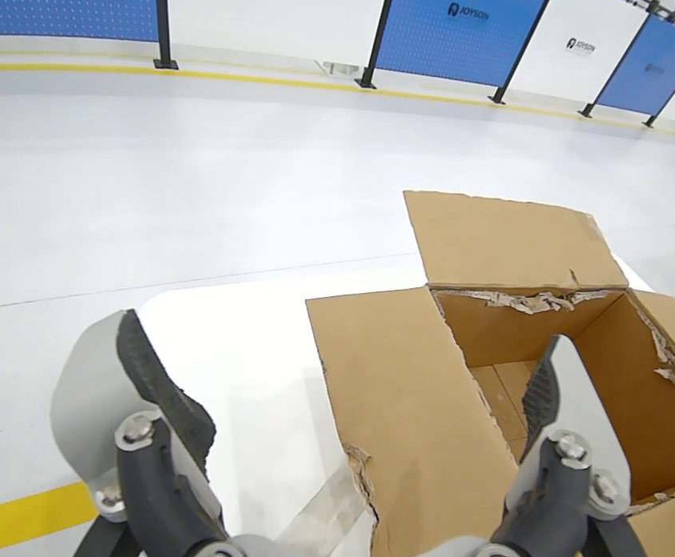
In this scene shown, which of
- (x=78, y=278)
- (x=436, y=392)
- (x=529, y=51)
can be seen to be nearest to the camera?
(x=436, y=392)

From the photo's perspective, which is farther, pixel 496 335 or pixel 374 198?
pixel 374 198

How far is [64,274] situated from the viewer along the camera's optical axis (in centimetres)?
127.7

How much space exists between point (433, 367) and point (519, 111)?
12.903 feet

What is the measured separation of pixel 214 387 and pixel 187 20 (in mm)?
2743

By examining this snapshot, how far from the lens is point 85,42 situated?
7.666 ft

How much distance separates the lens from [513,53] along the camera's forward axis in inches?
130.49

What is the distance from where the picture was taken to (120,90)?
2214 mm

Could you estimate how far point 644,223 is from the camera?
254.7 centimetres

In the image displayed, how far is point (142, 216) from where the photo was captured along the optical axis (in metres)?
1.541

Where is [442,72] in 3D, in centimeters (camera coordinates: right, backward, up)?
(86.1, -324.7, 168.7)

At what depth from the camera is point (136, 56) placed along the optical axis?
2.494 m

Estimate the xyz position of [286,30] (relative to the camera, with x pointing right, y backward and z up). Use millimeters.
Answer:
(-338, -2680, 1636)

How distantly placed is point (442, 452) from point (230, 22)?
2.956 meters

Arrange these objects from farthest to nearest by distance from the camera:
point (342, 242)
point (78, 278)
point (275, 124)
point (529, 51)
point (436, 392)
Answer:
point (529, 51), point (275, 124), point (342, 242), point (78, 278), point (436, 392)

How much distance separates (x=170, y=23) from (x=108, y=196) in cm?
147.1

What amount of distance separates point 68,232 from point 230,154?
0.854m

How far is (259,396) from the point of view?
16.53 inches

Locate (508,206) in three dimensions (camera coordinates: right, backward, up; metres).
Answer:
(0.205, -0.460, 0.087)

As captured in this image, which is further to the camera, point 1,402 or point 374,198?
point 374,198

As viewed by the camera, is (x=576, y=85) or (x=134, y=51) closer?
(x=134, y=51)

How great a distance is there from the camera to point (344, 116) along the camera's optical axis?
2.604m

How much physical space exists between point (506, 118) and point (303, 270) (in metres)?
2.759
